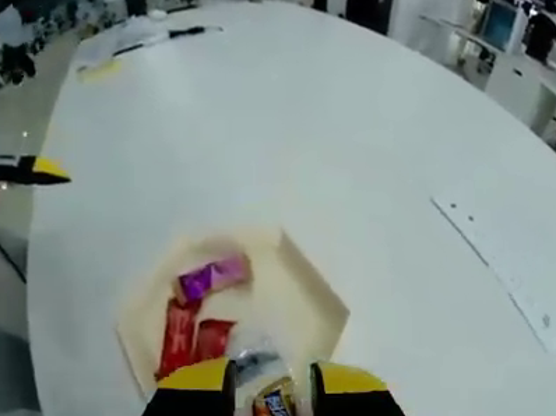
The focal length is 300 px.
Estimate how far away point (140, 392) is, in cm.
23.8
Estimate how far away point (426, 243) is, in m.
0.350
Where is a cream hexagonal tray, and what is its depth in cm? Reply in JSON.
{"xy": [288, 302], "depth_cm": 29.5}
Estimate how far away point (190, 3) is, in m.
4.256
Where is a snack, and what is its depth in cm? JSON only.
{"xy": [229, 272], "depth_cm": 29.7}
